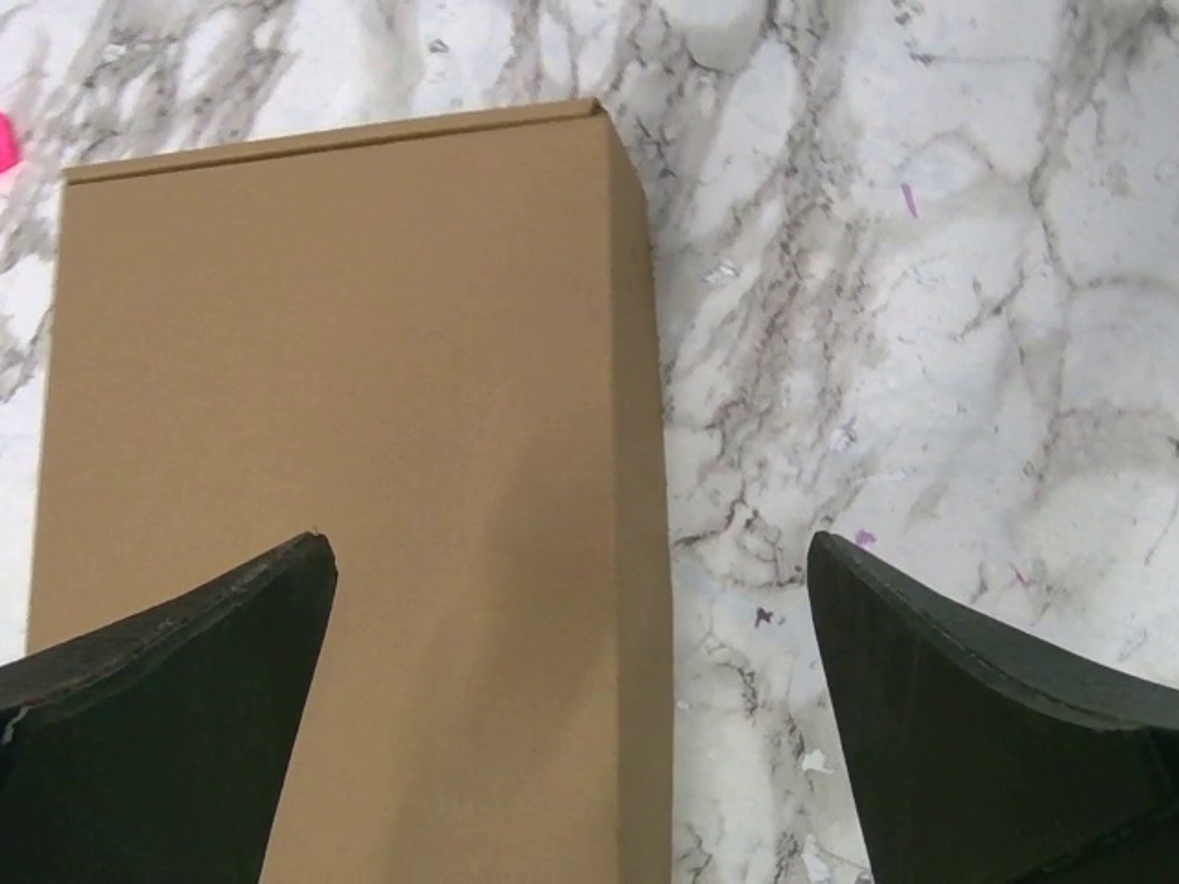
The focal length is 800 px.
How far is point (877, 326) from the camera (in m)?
0.259
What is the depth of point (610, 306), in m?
0.213
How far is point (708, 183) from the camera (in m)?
0.277
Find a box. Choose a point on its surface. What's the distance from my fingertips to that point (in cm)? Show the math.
Where the fingertips would meet: at (567, 552), depth ~ 14.9 cm
Box: at (356, 341), depth ~ 22.6 cm
Forward = object depth - fingertip depth = 22.6 - 14.9 = 7.7 cm
Right of the fingertips ~ -6.4 cm
Down from the fingertips ~ -5.0 cm
Distance = sqrt(forward**2 + right**2 + down**2) = sqrt(7.7**2 + (-6.4)**2 + (-5.0)**2) = 11.2 cm
